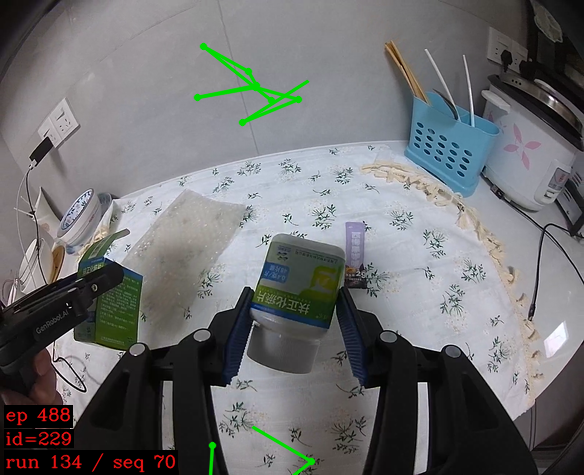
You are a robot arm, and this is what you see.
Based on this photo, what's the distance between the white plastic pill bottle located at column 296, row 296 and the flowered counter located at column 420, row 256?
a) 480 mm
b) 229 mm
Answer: b
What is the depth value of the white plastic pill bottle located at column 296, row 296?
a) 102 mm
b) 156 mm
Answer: a
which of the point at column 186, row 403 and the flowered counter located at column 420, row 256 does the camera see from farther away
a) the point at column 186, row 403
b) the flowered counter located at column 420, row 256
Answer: b
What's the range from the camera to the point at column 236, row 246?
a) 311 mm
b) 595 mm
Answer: a
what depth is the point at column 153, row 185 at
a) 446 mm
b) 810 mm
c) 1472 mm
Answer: a
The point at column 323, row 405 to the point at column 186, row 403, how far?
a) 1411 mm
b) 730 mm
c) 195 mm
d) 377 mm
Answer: c
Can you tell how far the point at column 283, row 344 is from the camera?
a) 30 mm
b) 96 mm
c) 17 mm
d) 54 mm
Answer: b
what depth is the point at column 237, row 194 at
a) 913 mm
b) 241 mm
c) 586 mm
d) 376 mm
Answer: d
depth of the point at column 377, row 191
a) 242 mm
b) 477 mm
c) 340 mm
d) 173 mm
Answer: c
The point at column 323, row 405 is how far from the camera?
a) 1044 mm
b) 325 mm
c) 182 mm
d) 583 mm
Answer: c
